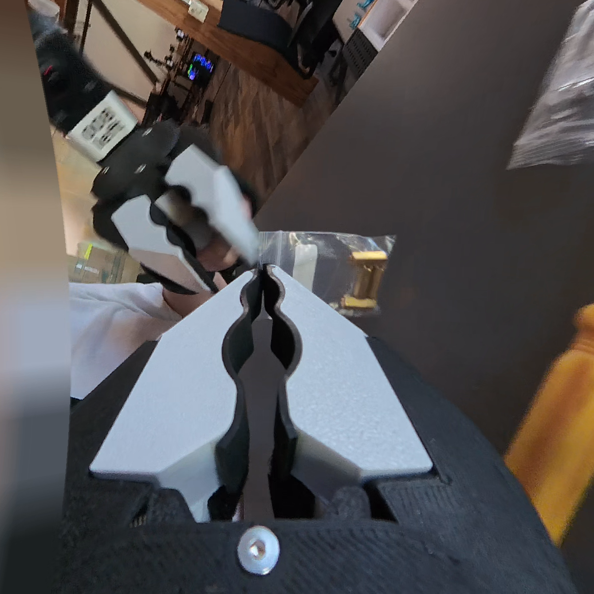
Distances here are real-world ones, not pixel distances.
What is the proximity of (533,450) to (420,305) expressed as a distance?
2.78 inches

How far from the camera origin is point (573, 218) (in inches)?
4.77

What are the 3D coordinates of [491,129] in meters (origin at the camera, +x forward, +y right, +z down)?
(0.155, 0.078, -0.068)

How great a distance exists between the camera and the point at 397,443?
71mm

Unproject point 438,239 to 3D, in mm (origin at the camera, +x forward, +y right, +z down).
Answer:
(160, 59, -24)

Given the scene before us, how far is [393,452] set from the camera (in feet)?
0.226

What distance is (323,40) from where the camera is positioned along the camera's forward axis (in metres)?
2.202

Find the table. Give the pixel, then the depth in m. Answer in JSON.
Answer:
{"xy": [438, 152], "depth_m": 0.175}

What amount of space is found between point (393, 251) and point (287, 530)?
5.77 inches

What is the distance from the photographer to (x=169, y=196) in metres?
0.227

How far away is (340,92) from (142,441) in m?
2.992

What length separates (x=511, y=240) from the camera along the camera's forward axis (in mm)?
135

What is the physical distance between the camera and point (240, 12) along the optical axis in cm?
226.6

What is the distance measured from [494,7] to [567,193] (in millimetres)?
109

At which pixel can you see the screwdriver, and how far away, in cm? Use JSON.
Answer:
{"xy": [585, 392], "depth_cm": 9.3}

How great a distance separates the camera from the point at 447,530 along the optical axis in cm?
5.8
